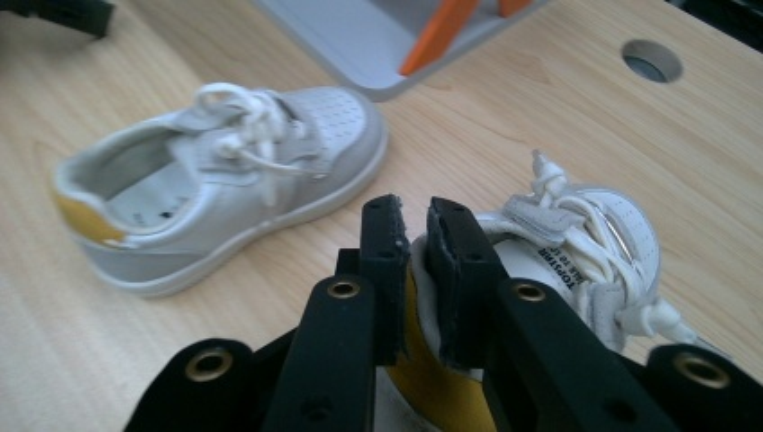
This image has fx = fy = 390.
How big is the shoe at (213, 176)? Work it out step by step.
Physical size ≈ 14.7 cm
Opposite edges: (82, 246), (364, 97)
Size in the image = √((364 − 82)² + (246 − 97)²) = 319 px
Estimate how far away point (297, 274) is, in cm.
20.5
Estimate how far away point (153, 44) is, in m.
0.27
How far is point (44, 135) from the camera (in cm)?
23.1
